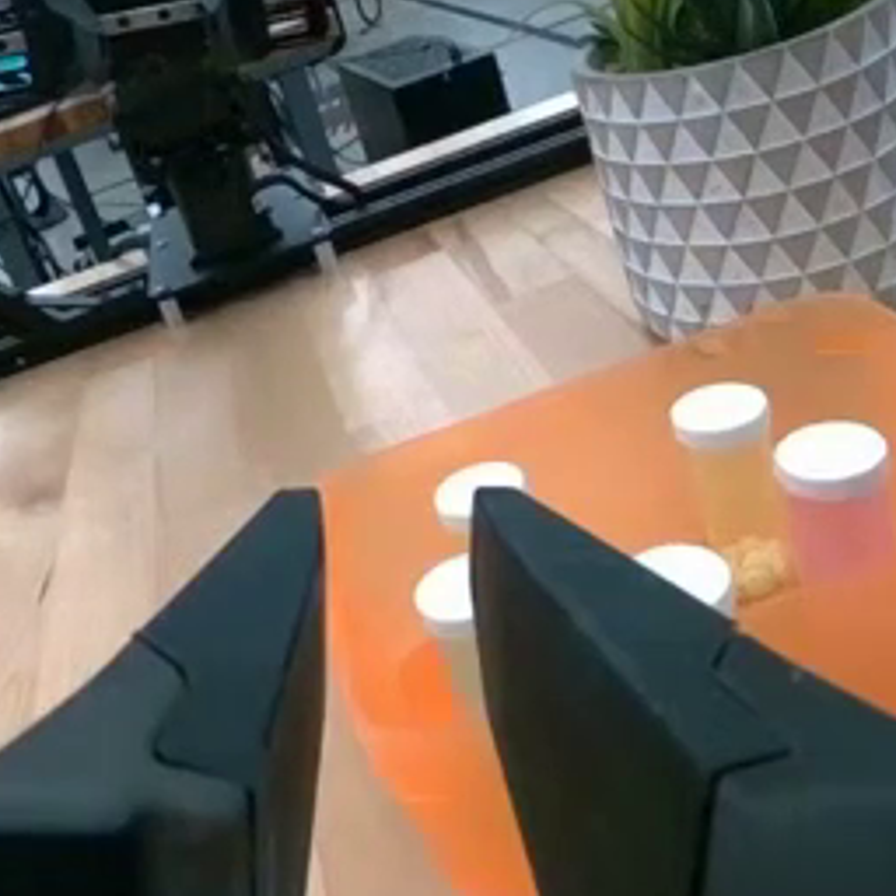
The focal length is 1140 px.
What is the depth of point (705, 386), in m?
0.36
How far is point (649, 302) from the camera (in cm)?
49.9
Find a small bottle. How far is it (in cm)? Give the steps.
Position in the image: (827, 460)
Opposite edges: (788, 506), (888, 492)
Apparent span = √((888 - 788)² + (506 - 492)²) = 101 px
Actual span ≈ 2.4 cm
Distance from the camera = focal length × actual span / apparent span = 1140 × 2.4 / 101 = 27.1 cm
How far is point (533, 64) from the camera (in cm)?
331.0
